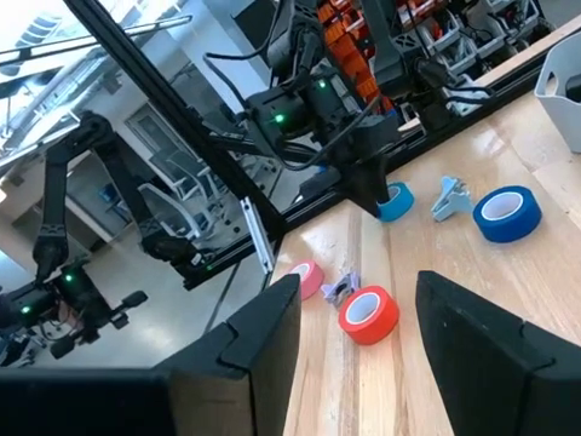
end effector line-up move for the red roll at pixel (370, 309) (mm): 44 right and 183 down
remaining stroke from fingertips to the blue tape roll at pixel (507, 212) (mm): 285
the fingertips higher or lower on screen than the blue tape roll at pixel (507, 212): lower
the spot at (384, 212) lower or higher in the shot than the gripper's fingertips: higher
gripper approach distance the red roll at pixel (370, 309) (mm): 269
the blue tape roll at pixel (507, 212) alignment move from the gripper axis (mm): 182 right and 78 down
